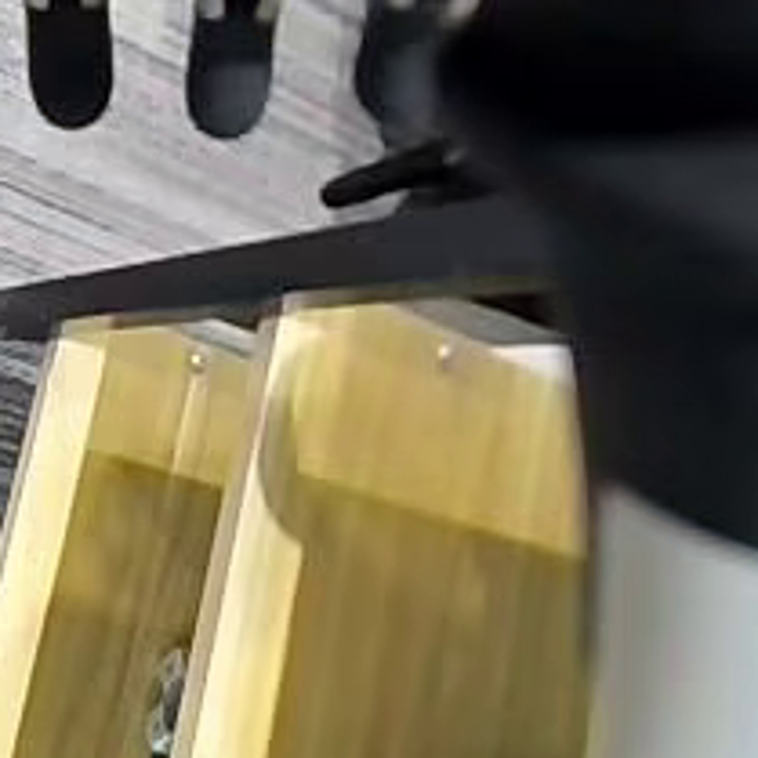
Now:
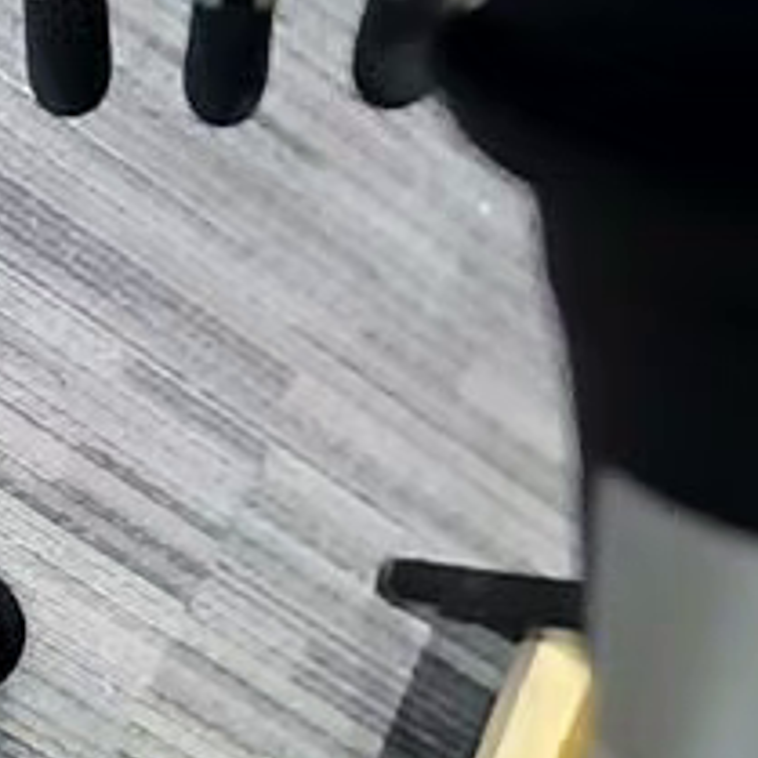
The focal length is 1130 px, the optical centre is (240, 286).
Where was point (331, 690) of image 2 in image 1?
out of view
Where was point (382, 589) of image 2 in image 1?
out of view
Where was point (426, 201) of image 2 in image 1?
out of view
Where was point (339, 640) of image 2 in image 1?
out of view
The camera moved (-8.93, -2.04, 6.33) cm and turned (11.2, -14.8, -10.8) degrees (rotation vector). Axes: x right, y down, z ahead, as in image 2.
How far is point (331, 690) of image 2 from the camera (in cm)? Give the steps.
Match in image 1: out of view, so can't triangulate
Depth ≈ 60.0 cm
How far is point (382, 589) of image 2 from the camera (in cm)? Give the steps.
Match in image 1: out of view, so can't triangulate
Depth ≈ 61.8 cm
